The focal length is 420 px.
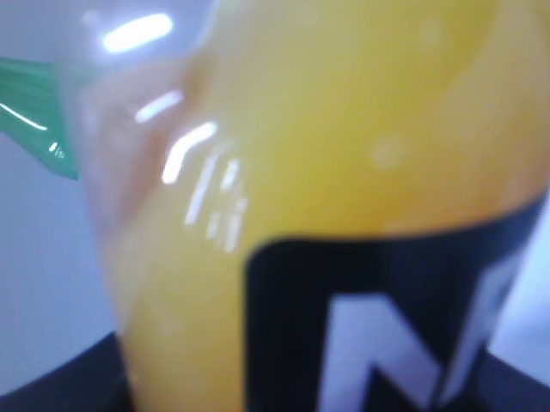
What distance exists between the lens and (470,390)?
6.7cm

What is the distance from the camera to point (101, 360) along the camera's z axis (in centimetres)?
7.6

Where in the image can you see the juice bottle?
[344, 172]

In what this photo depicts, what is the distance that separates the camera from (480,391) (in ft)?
0.22

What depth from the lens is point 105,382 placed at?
68 millimetres

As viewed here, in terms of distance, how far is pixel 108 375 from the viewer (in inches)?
2.78

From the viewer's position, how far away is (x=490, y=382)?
0.07 m

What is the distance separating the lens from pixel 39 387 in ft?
0.22
